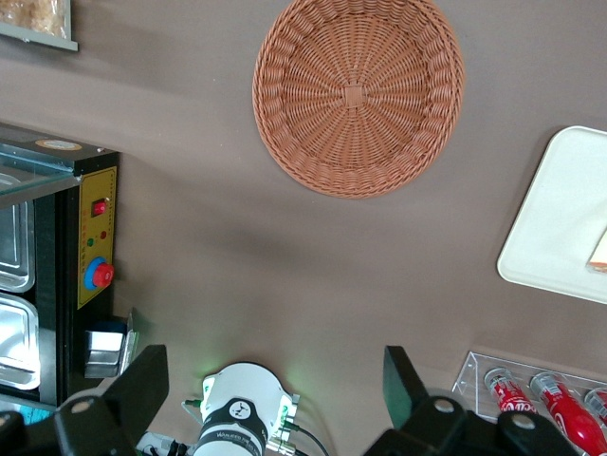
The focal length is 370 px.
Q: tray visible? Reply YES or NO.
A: YES
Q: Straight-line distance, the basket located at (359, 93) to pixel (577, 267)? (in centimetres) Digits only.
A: 47.1
